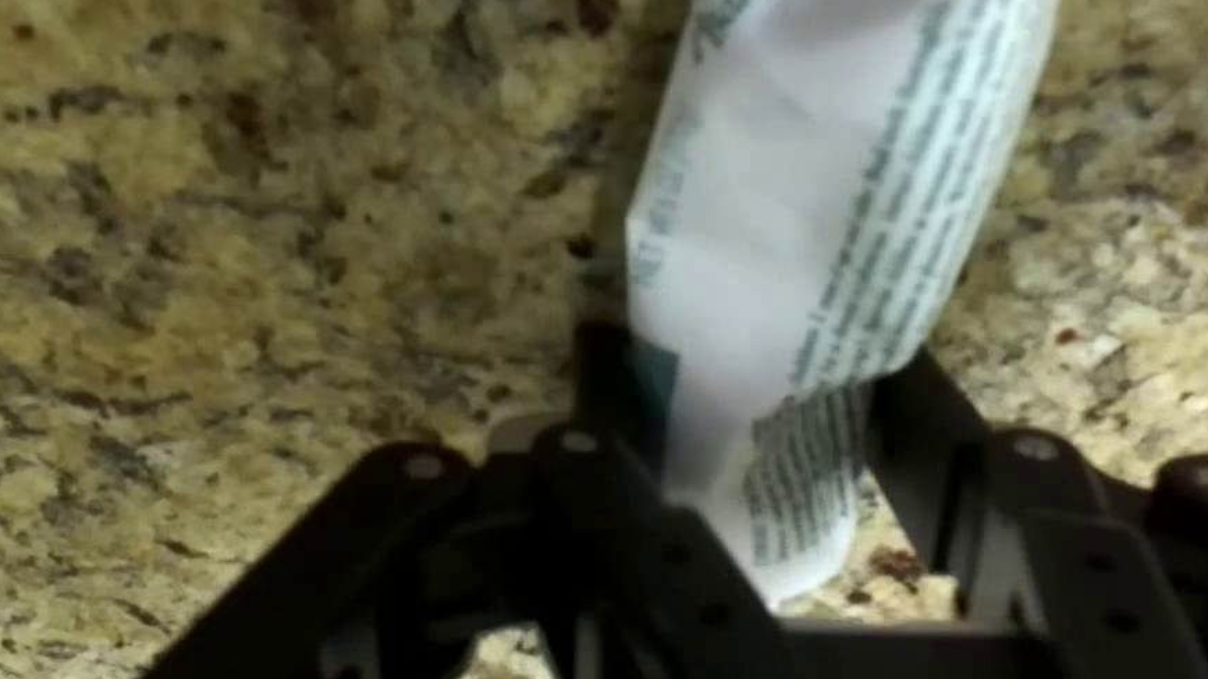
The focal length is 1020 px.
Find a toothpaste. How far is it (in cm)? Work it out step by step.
Location: (837, 118)
Edges: (659, 113), (987, 208)
Span in the image = √((987 − 659)² + (208 − 113)²) = 341 px
Real span ≈ 4.3 cm
Depth = focal length × real span ÷ span in the image = 1020 × 4.3 ÷ 341 = 12.9 cm
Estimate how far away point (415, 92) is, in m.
0.146
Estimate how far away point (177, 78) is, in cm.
14.4
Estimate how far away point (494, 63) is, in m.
0.143
